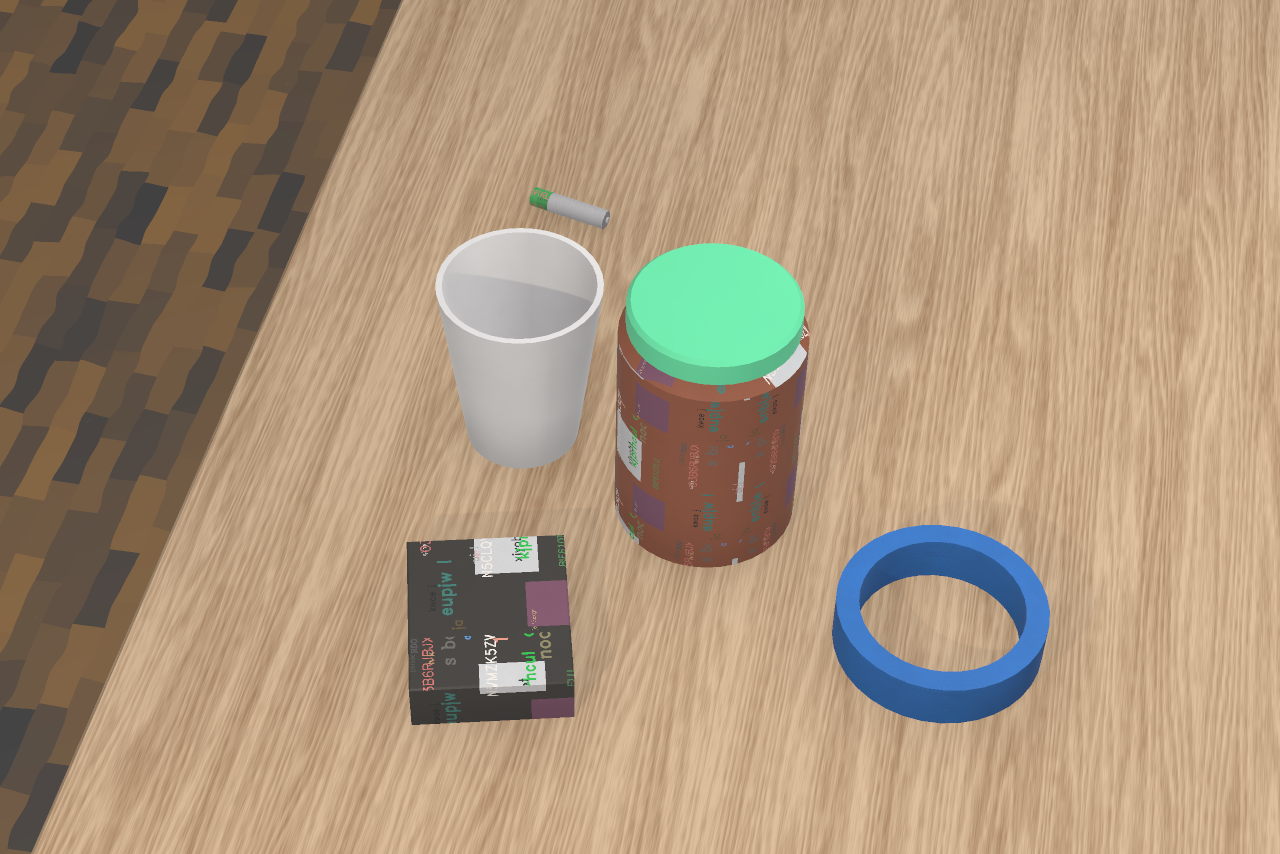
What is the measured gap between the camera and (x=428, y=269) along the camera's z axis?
128.2 cm

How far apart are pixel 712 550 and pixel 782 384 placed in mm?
103

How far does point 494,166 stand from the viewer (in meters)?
1.340

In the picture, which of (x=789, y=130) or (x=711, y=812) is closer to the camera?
(x=711, y=812)

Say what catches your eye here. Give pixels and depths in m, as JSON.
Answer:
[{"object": "battery", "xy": [569, 207], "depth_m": 1.304}, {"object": "box", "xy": [489, 630], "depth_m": 1.081}]

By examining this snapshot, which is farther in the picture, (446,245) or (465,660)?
(446,245)

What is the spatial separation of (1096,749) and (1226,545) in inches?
5.66

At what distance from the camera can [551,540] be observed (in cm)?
111.9

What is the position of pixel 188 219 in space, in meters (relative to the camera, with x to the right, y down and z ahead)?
(-0.502, -0.231, 2.695)

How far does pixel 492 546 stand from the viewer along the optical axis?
3.660 feet

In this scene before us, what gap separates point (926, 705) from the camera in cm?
107.6

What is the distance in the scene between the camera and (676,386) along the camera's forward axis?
1.057 meters

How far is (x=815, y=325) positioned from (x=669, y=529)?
0.610 ft

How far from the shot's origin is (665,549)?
3.718ft

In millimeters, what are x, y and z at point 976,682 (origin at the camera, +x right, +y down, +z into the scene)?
(149, 113, 1070)

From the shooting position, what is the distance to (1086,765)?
107.0 centimetres

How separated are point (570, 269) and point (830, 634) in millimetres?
214

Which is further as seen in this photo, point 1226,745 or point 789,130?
point 789,130
